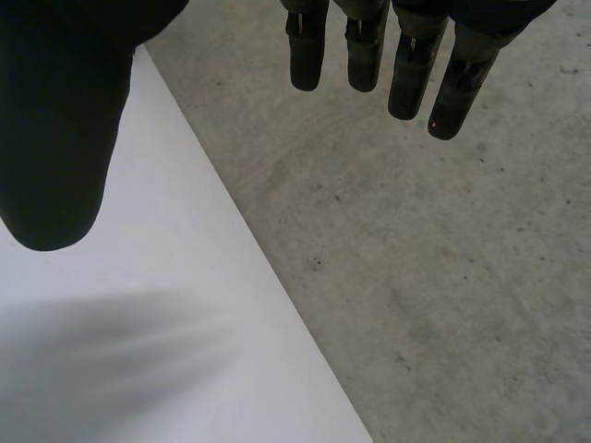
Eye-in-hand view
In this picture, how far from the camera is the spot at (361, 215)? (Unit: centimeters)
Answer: 62.4 centimeters or so.
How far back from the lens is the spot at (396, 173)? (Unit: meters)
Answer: I'd estimate 0.615 meters.
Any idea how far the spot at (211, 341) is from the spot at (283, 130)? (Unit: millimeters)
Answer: Just about 445 millimeters.
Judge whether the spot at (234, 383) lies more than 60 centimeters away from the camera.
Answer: nope
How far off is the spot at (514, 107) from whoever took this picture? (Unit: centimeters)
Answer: The spot at (514, 107) sits about 57.0 centimeters away.
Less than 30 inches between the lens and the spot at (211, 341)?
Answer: yep
